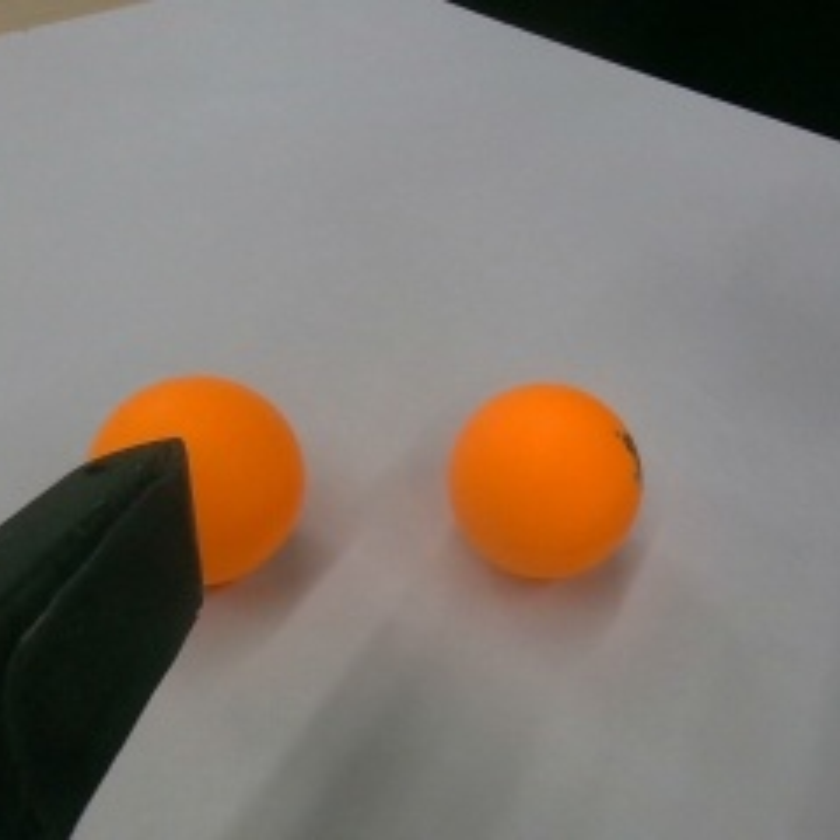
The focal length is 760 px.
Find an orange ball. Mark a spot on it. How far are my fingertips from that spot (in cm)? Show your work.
Where the fingertips would meet: pixel (538, 463), depth ≈ 11.2 cm
Orange ball: pixel (204, 411), depth ≈ 13.5 cm
Ahead = object depth - fingertip depth = 13.5 - 11.2 = 2.3 cm
Right of the fingertips ≈ -5.7 cm
Down from the fingertips ≈ -0.8 cm
Straight-line distance = √(ahead² + right² + down²) = √(2.3² + (-5.7)² + (-0.8)²) = 6.2 cm
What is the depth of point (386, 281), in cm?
23.4
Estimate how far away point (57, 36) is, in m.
0.324
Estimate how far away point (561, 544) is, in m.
0.143
